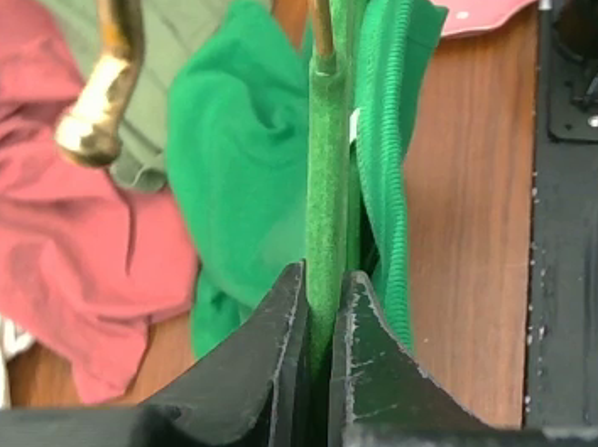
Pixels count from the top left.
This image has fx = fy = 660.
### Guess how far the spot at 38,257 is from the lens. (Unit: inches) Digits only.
19.6

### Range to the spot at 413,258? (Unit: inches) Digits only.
19.9

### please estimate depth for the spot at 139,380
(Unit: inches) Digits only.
20.1

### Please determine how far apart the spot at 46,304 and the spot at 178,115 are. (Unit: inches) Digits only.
6.5

